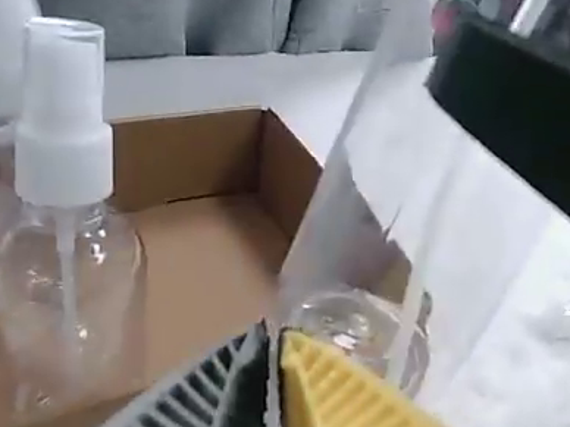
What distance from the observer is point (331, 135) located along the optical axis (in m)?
0.445

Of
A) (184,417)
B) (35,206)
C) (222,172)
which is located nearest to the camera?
(184,417)

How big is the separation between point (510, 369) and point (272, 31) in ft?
1.061

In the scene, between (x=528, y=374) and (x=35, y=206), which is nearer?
(x=35, y=206)

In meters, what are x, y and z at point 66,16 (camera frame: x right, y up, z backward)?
(-0.142, 0.129, -0.441)

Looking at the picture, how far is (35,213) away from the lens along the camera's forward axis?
0.174 meters

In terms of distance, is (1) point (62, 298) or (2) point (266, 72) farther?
(2) point (266, 72)

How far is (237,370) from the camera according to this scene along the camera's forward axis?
0.111 m

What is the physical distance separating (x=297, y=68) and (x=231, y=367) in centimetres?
43.8

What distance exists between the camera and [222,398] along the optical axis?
0.103 meters

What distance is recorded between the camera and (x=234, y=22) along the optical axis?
1.629 ft

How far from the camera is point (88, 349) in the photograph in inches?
7.78

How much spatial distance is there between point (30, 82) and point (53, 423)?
0.096m

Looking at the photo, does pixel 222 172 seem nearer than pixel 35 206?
No

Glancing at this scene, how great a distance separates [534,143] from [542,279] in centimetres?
28.7

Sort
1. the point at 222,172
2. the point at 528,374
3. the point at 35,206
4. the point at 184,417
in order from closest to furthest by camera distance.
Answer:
the point at 184,417 < the point at 35,206 < the point at 528,374 < the point at 222,172

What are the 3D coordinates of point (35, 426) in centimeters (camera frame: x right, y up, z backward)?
(-6.9, -5.9, -18.9)

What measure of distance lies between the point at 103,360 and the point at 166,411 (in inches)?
4.30

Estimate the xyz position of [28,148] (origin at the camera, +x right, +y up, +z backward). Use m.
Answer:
(-0.062, 0.016, -0.165)

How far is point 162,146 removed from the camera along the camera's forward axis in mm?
334

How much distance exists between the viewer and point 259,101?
469 mm

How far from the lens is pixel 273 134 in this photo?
34.2cm
